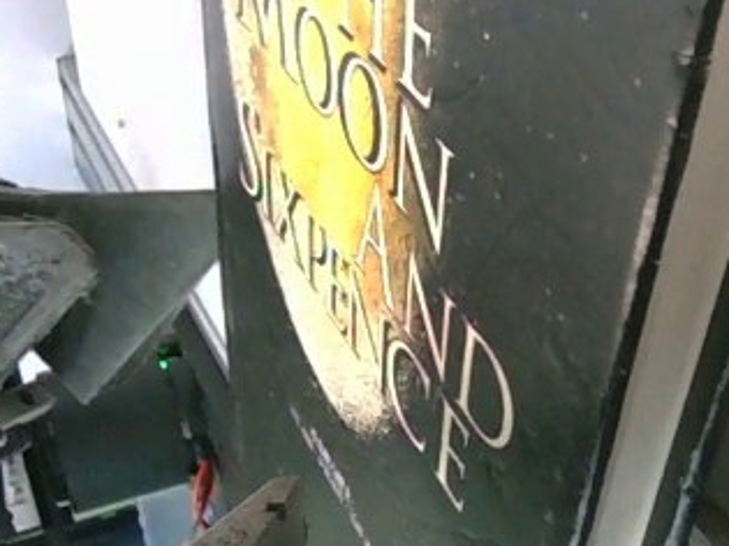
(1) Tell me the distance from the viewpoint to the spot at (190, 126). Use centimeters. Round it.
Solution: I'd say 38cm.
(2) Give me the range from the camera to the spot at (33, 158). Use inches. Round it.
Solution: Roughly 27in from the viewpoint.
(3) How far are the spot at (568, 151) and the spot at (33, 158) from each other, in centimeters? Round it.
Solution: Best guess: 65cm.
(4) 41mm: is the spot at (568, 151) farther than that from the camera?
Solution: Yes.
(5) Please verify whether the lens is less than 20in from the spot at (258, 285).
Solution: Yes.
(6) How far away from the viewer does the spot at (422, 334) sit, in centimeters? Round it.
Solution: It's about 14cm away.
